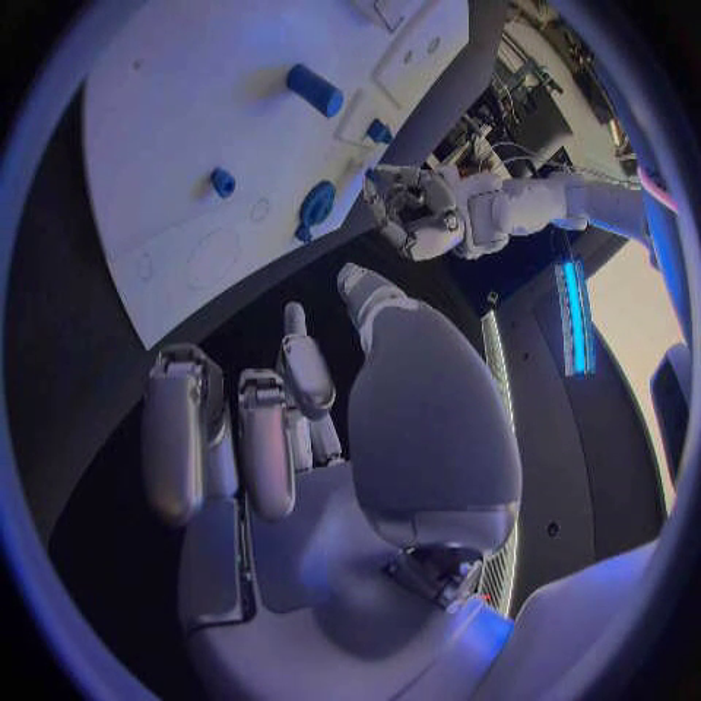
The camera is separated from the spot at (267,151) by 0.121 metres.
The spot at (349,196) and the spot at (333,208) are 0.044 metres apart.
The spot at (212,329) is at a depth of 0.254 metres.
